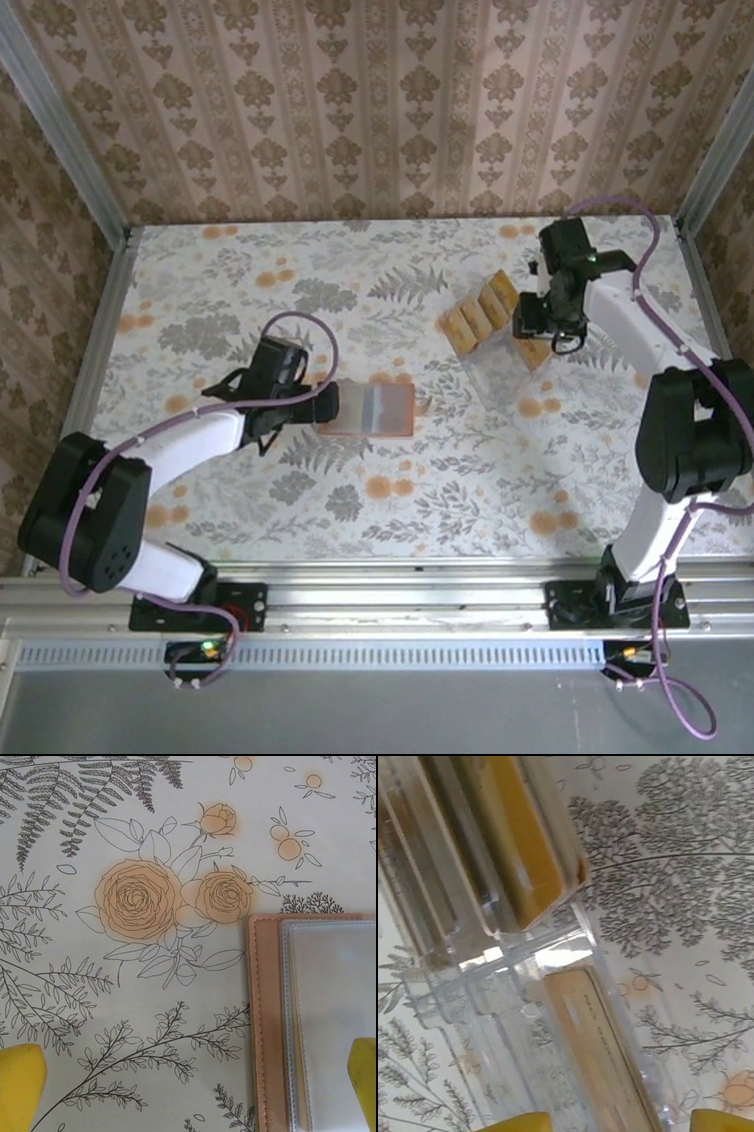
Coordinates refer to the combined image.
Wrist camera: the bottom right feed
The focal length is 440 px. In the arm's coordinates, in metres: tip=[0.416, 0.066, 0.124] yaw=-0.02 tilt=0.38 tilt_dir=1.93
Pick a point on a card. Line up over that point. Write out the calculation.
Card: pixel (604, 1088)
Where the gripper would land: (652, 1020)
Offset right in the image ≈ -0.022 m
Offset up in the image ≈ -0.032 m
Image right, in the arm's axes = (cos(yaw), sin(yaw)) = (cos(-0.02), sin(-0.02)) = (1.000, -0.020)
Image up, in the arm's axes = (-sin(yaw), cos(yaw)) = (0.020, 1.000)
Move = offset right × image right + offset up × image up = -0.022 × (1.000, -0.020) + (-0.032) × (0.020, 1.000) = (-0.023, -0.032) m
Target = tip + move = (0.416, 0.066) + (-0.023, -0.032) = (0.393, 0.034) m
Distance to move = √((-0.023)² + (-0.032)²) = 0.039 m
Lined up already (within 0.02 m)? 0.039 ≥ 0.02, so no
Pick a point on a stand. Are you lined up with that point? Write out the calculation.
Stand: pixel (494, 991)
Where the gripper would land: (652, 1020)
Offset right in the image ≈ -0.075 m
Offset up in the image ≈ 0.013 m
Image right, in the arm's axes = (cos(yaw), sin(yaw)) = (cos(-0.02), sin(-0.02)) = (1.000, -0.020)
Image up, in the arm's axes = (-sin(yaw), cos(yaw)) = (0.020, 1.000)
Move = offset right × image right + offset up × image up = -0.075 × (1.000, -0.020) + 0.013 × (0.020, 1.000) = (-0.075, 0.014) m
Target = tip + move = (0.416, 0.066) + (-0.075, 0.014) = (0.341, 0.080) m
Distance to move = √((-0.075)² + 0.014²) = 0.076 m
Lined up (within 0.02 m)? 0.076 ≥ 0.02, so no
